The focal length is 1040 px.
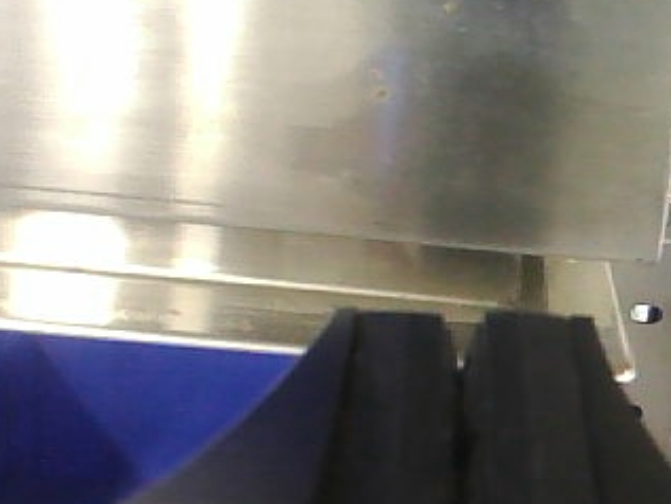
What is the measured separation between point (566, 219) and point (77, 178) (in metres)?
0.109

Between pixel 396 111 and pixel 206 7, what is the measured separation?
0.050 m

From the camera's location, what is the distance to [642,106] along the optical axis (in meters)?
0.218

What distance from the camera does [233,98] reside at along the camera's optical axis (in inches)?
9.17

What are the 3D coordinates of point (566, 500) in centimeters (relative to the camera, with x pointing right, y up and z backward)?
(1.7, -1.9, -8.0)

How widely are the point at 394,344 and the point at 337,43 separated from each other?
0.140 metres

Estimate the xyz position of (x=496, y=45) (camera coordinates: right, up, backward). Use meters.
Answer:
(0.036, 0.047, -0.231)

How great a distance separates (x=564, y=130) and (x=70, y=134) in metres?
0.115

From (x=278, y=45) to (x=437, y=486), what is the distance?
0.533 ft

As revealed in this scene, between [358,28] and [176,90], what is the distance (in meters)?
0.044

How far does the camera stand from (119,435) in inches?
36.28

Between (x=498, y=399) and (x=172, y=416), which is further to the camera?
(x=172, y=416)

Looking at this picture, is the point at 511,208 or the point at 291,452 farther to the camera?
the point at 511,208

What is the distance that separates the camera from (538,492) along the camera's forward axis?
8.0cm

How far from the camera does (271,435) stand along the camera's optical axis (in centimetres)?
8.8

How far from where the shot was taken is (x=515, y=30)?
0.225 metres

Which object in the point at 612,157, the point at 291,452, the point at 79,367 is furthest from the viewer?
the point at 79,367

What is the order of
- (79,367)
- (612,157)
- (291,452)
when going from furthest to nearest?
1. (79,367)
2. (612,157)
3. (291,452)

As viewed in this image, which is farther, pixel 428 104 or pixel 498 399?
pixel 428 104

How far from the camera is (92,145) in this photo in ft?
0.806

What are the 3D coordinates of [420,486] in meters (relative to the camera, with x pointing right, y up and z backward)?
(0.007, -0.018, -0.084)

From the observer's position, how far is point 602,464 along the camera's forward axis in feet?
0.275

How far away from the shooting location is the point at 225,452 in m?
0.085
